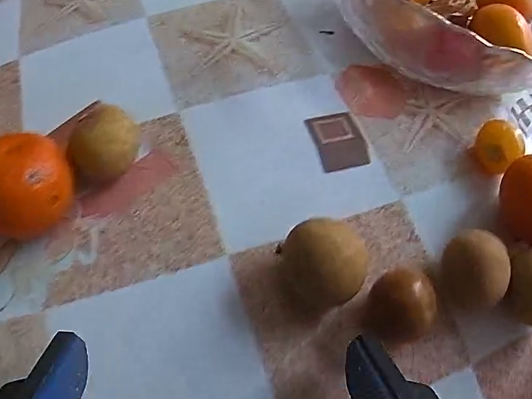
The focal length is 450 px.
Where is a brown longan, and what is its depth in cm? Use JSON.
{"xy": [101, 143], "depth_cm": 14.3}
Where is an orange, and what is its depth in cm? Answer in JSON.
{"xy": [19, 185], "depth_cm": 13.1}
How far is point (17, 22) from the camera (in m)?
0.207
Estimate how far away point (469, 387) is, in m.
0.121
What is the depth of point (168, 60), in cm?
18.5
